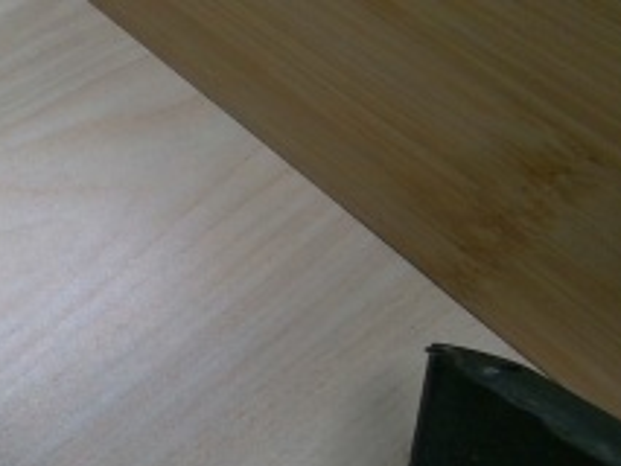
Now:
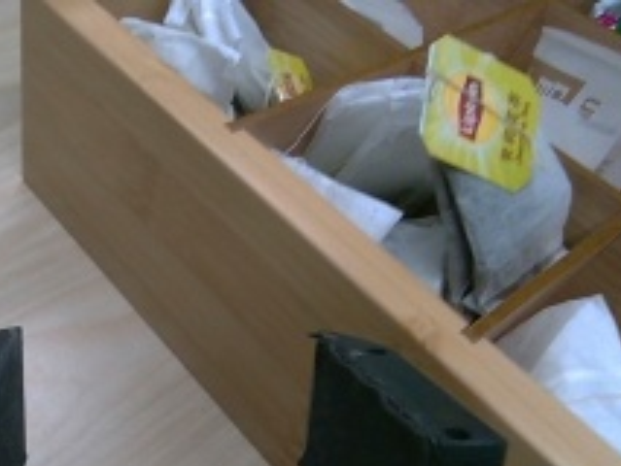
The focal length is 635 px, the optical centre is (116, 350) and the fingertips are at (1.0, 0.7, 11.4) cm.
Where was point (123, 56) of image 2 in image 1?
out of view
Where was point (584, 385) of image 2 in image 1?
out of view
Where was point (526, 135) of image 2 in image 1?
out of view
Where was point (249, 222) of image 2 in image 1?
out of view
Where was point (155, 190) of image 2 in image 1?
out of view
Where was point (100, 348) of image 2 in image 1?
[154, 142]
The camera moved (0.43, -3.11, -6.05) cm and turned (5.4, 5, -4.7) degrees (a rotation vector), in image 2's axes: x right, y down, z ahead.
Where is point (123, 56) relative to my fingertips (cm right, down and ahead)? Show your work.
In image 1: out of view, so can't triangulate
Depth ≈ 16.3 cm
Right of the camera = (x - centre x) · depth / focal length = (123 - 116) · 16.3 / 635 = 0.2 cm
Down from the camera = (y - centre y) · depth / focal length = (56 - 350) · 16.3 / 635 = -7.5 cm
Offset = (right, down, depth) - fingertips = (0.2, -7.5, 16.3) - (1.0, 0.7, 11.4) = (-0.8, -8.2, 4.9) cm
Between the fingers? no
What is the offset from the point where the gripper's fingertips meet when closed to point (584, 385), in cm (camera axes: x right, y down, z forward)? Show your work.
In image 1: out of view, so can't triangulate
Depth ≈ 13.8 cm
Right of the camera = (x - centre x) · depth / focal length = (584 - 116) · 13.8 / 635 = 10.2 cm
Down from the camera = (y - centre y) · depth / focal length = (385 - 350) · 13.8 / 635 = 0.8 cm
Offset = (right, down, depth) - fingertips = (10.2, 0.8, 13.8) - (1.0, 0.7, 11.4) = (9.2, 0.1, 2.4) cm
Between the fingers? no
